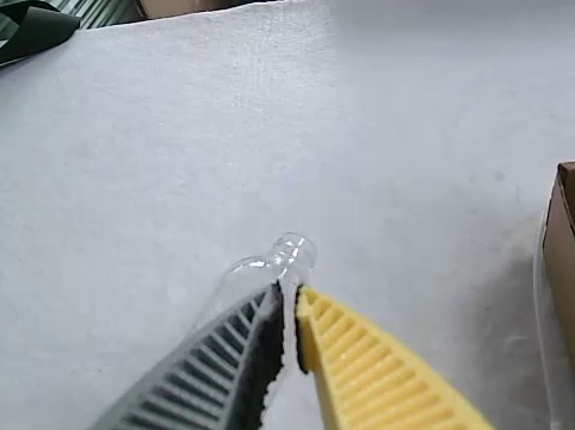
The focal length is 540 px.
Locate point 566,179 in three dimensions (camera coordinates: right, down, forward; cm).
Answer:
(10.5, -1.3, 19.8)

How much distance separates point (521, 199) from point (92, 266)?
0.219 meters

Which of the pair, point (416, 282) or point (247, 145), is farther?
point (247, 145)

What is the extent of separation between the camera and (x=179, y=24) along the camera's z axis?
461 mm

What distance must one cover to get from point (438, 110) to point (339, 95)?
0.065m

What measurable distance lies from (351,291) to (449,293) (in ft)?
0.140

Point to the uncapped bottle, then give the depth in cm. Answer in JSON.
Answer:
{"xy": [283, 256], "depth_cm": 26.3}

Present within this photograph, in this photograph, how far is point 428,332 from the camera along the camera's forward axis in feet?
0.722

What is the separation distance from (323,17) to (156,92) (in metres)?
0.142

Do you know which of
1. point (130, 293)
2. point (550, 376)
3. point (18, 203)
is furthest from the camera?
point (18, 203)

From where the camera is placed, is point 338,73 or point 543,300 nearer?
point 543,300

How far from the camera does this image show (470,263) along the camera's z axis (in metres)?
0.238

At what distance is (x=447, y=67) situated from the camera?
34.3cm

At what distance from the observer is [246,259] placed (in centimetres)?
26.7

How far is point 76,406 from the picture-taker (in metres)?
0.233

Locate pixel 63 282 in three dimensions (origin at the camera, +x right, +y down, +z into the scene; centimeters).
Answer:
(-11.3, 3.4, 28.3)

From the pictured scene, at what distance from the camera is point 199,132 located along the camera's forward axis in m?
0.349

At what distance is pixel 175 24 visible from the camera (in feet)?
1.518
